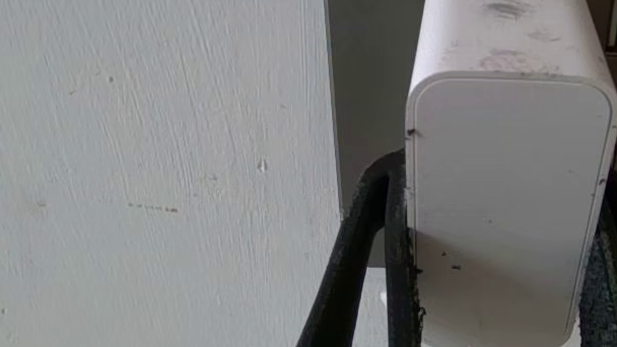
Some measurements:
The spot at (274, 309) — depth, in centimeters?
It's 19.1 centimeters away.
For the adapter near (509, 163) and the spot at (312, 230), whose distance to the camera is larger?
That's the spot at (312, 230).
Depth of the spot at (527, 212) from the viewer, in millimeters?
The depth is 99 millimeters.
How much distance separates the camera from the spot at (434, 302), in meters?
It's 0.112 meters away.
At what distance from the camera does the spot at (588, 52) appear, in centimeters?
9.2 centimeters, roughly.
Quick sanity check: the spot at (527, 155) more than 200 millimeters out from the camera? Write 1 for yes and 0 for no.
0
